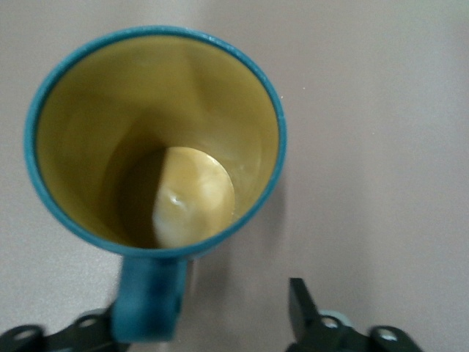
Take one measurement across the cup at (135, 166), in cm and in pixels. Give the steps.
Physical span ≈ 7.3 cm
Edge pixels: (34, 97), (233, 233)
Span in the image = √((233 - 34)² + (233 - 97)²) = 241 px
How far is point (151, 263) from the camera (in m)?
0.09
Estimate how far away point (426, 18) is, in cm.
27.1
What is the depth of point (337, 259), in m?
0.18
